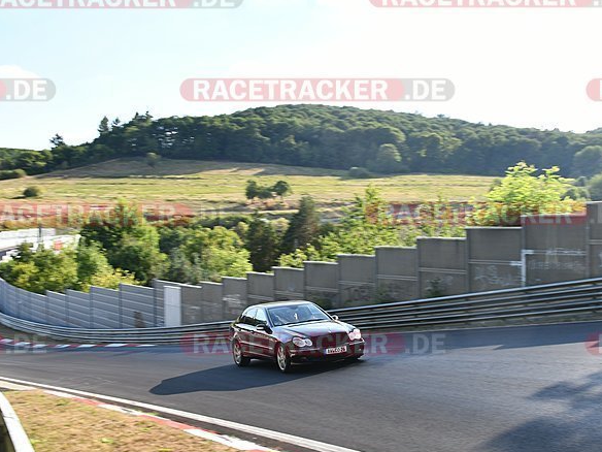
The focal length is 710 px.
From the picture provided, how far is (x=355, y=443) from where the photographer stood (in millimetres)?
8170

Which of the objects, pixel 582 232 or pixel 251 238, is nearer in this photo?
pixel 582 232

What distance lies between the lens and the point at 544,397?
9116mm

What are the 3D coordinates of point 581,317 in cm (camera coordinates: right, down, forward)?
(600, 195, 1503)

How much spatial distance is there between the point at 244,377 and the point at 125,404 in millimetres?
2846

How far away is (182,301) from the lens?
3199cm

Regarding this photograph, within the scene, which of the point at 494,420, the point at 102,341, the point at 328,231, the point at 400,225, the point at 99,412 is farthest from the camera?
the point at 328,231

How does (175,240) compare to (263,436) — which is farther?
(175,240)

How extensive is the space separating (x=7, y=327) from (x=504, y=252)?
33928 mm

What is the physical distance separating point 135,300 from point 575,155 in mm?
51463

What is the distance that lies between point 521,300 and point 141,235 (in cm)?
4507

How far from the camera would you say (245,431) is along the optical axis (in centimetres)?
937

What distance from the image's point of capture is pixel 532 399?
9079 mm

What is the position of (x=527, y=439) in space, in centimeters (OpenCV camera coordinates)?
(240, 226, 746)

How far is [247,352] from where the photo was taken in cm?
1612

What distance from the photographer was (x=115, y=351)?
27.5 metres

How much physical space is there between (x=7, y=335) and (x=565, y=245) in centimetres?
3237

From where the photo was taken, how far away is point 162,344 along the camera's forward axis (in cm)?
2989

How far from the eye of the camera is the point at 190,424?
1023 cm

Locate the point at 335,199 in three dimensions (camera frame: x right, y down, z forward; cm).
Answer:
(381, -288, 7815)

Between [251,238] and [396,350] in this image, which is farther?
[251,238]

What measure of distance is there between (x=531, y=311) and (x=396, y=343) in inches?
128

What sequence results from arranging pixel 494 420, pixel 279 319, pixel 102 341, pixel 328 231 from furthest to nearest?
pixel 328 231
pixel 102 341
pixel 279 319
pixel 494 420
